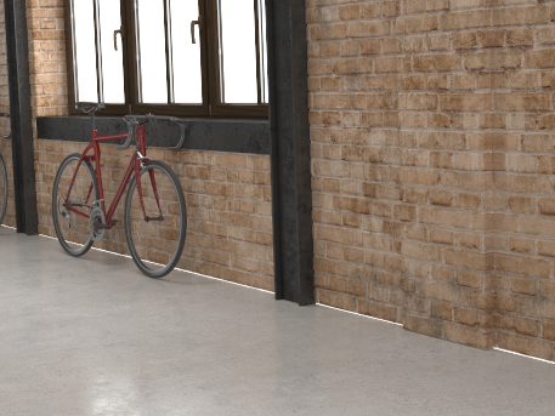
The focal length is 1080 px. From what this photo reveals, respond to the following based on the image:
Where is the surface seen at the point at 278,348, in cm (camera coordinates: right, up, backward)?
(0, -60, -465)

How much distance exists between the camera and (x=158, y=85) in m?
7.07

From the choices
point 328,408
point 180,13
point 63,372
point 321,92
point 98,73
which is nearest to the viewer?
point 328,408

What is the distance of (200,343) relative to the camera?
476 cm

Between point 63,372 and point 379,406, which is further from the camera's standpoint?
point 63,372

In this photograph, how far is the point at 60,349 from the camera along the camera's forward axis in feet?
15.5

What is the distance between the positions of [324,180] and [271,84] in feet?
1.89

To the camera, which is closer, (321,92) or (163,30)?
(321,92)

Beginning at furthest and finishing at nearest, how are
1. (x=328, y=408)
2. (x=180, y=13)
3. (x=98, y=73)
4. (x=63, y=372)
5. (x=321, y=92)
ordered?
1. (x=98, y=73)
2. (x=180, y=13)
3. (x=321, y=92)
4. (x=63, y=372)
5. (x=328, y=408)

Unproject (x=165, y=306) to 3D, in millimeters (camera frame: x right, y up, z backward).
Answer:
(-579, -508, -5549)

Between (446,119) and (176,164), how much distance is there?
7.58 feet

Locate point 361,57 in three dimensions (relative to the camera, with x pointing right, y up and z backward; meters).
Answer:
(0.39, 0.70, -5.04)

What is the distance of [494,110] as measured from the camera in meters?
4.44

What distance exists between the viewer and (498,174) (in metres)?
4.45

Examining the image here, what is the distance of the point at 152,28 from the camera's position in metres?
7.06

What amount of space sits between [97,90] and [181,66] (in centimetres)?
117

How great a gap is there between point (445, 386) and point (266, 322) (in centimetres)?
128

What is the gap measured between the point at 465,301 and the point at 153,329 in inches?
57.2

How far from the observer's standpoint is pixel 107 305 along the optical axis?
18.4 feet

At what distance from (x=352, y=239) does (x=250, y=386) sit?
4.33 ft

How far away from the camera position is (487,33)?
14.4 ft

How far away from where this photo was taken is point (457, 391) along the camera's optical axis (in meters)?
4.00

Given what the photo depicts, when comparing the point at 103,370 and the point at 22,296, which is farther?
the point at 22,296
